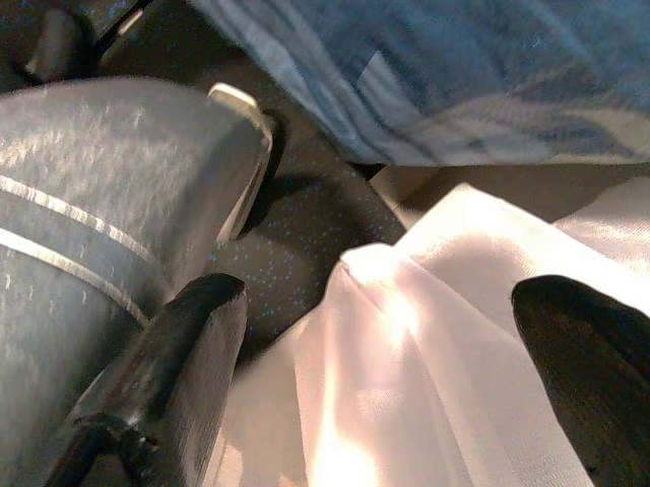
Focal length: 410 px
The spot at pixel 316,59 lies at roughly 223mm from the camera.
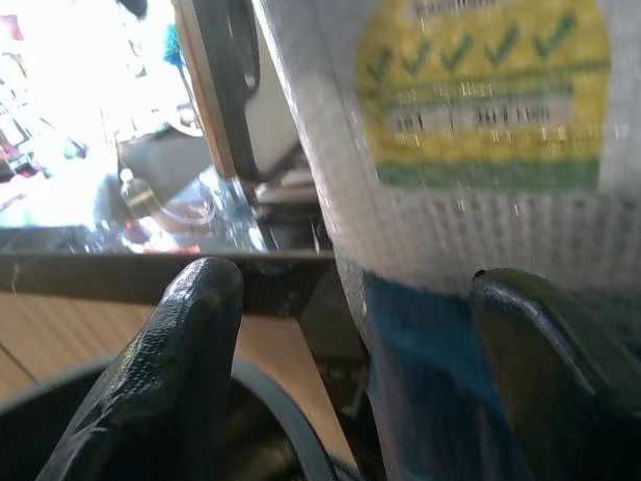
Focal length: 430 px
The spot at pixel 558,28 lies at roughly 125mm from the camera.
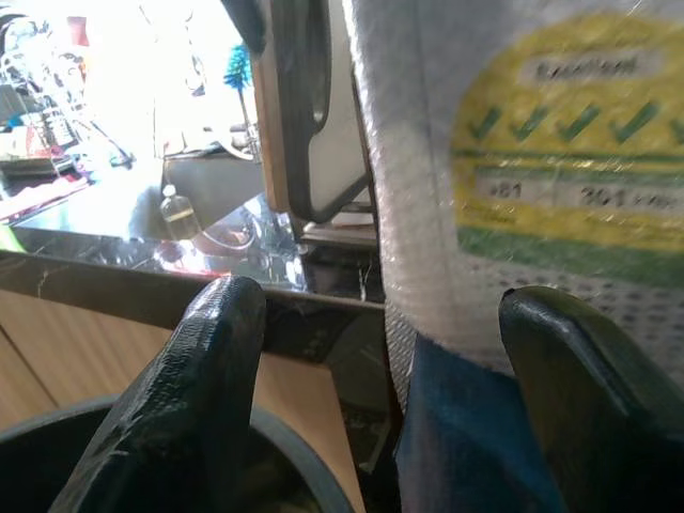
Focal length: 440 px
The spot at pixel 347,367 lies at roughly 478mm from the camera.
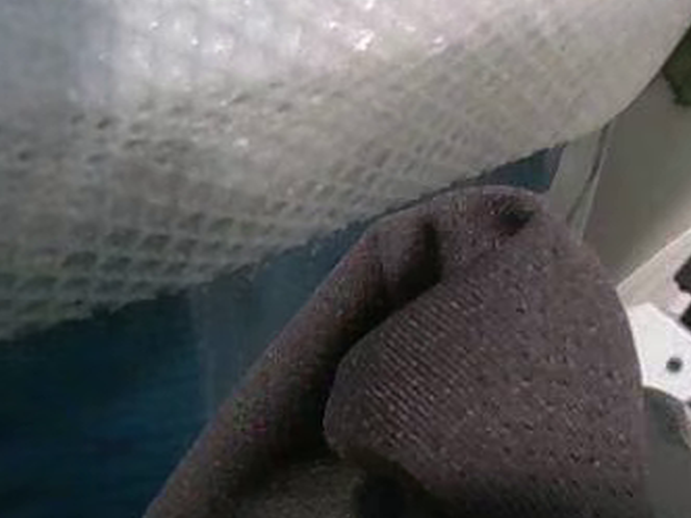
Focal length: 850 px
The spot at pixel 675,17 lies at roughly 299mm from the camera.
